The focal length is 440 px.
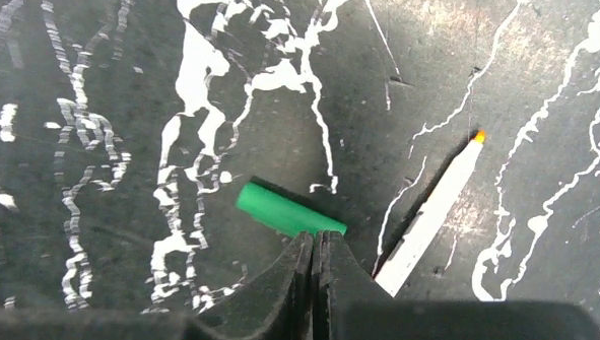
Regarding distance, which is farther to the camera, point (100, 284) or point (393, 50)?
point (100, 284)

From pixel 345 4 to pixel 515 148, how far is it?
79mm

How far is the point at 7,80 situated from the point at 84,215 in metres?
0.06

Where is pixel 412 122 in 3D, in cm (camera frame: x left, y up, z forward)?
(-4.1, 1.7, 15.8)

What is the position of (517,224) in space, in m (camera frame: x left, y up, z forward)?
(-0.084, -0.021, 0.162)

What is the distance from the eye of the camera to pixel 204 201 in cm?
18.1

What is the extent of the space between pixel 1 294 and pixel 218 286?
0.10 meters

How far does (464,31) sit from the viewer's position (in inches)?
5.80

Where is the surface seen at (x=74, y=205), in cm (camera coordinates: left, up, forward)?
(9.4, -1.5, 19.2)

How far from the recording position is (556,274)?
16.4 cm

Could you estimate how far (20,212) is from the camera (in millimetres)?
197

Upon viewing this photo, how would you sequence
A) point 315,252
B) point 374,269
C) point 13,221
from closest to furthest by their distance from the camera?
point 315,252 → point 374,269 → point 13,221

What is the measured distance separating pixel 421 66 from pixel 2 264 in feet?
0.66

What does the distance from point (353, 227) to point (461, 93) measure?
0.07 meters

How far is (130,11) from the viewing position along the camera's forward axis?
165 mm

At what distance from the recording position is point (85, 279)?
201mm

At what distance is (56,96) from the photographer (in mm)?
179

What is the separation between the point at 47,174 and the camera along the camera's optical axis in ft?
0.62

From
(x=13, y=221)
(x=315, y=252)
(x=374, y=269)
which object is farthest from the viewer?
(x=13, y=221)

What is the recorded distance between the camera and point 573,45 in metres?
0.14

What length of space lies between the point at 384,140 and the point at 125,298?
0.14 meters

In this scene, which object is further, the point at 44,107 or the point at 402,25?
the point at 44,107

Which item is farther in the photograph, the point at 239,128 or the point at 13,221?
the point at 13,221
